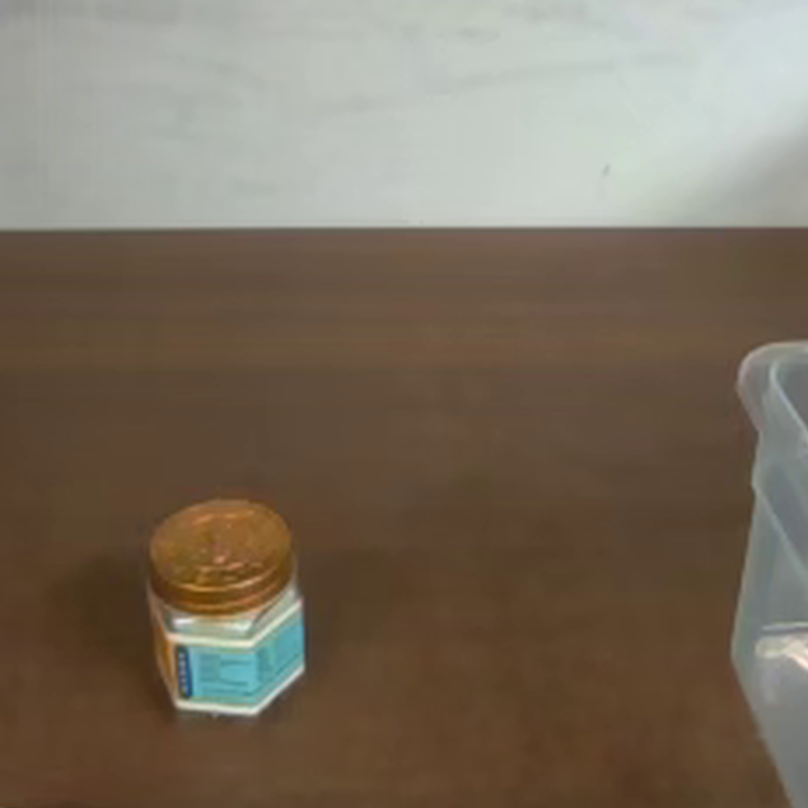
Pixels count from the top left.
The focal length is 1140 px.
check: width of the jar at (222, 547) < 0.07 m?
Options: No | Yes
Yes
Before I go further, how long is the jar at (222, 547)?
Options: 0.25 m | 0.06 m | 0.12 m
0.06 m
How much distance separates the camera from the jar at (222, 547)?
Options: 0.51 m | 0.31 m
0.31 m
